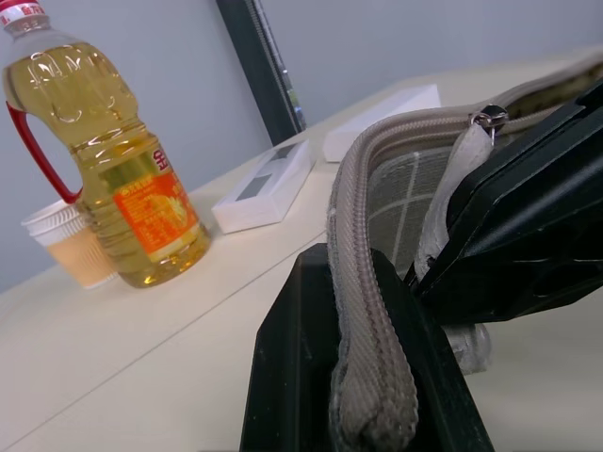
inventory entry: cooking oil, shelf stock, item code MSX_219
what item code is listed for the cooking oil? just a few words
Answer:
item code MSX_219
What is the distance between the camera and the point at (365,194), in inches?
Answer:
3.1 inches
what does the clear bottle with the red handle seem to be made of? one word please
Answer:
plastic
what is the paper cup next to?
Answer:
it's next to the bottle of yellow oil.
the point at (444,323) or the grid pouch near (400,201) nearer to camera
Answer:
the point at (444,323)
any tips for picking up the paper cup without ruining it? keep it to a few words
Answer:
grip it gently, don't crush it
